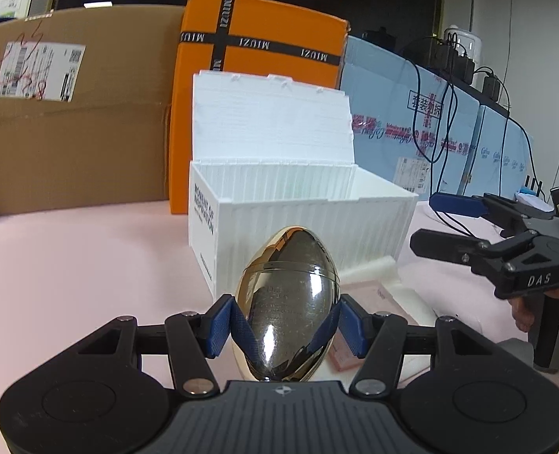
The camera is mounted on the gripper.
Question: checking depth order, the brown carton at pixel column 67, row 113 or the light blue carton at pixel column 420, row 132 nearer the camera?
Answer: The brown carton is closer to the camera.

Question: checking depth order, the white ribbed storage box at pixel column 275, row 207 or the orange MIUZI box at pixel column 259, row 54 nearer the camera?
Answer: The white ribbed storage box is closer to the camera.

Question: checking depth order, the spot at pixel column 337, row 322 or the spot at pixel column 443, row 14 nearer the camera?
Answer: The spot at pixel column 337, row 322 is closer to the camera.

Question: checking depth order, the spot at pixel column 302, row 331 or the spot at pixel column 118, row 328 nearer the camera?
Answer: The spot at pixel column 118, row 328 is closer to the camera.

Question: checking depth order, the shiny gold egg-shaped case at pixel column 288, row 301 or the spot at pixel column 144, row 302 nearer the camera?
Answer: The shiny gold egg-shaped case at pixel column 288, row 301 is closer to the camera.

